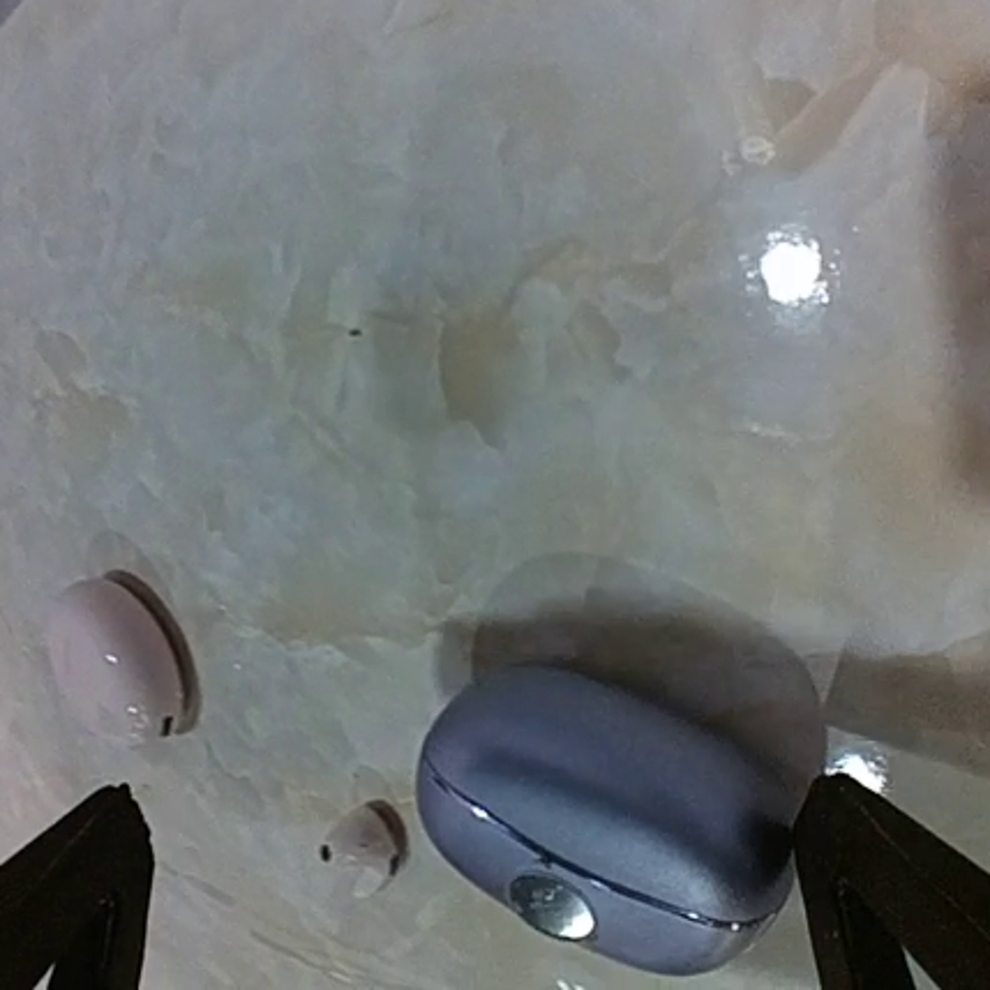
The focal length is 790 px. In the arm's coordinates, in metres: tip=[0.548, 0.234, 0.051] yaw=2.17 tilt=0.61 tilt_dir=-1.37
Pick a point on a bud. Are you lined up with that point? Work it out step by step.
Bud: pixel (358, 843)
Where the gripper would land, going straight down: (522, 790)
Offset right in the image ≈ -0.053 m
Offset up in the image ≈ -0.051 m
Image right, in the arm's axes = (cos(yaw), sin(yaw)) = (cos(2.17), sin(2.17)) = (-0.564, 0.826)
Image up, in the arm's axes = (-sin(yaw), cos(yaw)) = (-0.826, -0.564)
Move = offset right × image right + offset up × image up = -0.053 × (-0.564, 0.826) + (-0.051) × (-0.826, -0.564) = (0.072, -0.015) m
New position = tip + move = (0.548, 0.234) + (0.072, -0.015) = (0.620, 0.219) m
Length of the move = √(0.072² + (-0.015)²) = 0.074 m
Lined up (within 0.02 m)? 0.074 ≥ 0.02, so no
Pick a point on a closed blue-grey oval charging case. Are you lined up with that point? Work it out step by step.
Closed blue-grey oval charging case: pixel (612, 799)
Where the gripper would land, going straight down: (522, 790)
Offset right in the image ≈ 0.013 m
Offset up in the image ≈ 0.001 m
Image right, in the arm's axes = (cos(yaw), sin(yaw)) = (cos(2.17), sin(2.17)) = (-0.564, 0.826)
Image up, in the arm's axes = (-sin(yaw), cos(yaw)) = (-0.826, -0.564)
Move = offset right × image right + offset up × image up = 0.013 × (-0.564, 0.826) + 0.001 × (-0.826, -0.564) = (-0.008, 0.010) m
New position = tip + move = (0.548, 0.234) + (-0.008, 0.010) = (0.540, 0.244) m
Length of the move = √((-0.008)² + 0.010²) = 0.013 m
Lined up (within 0.02 m)? 0.013 < 0.02, so yes
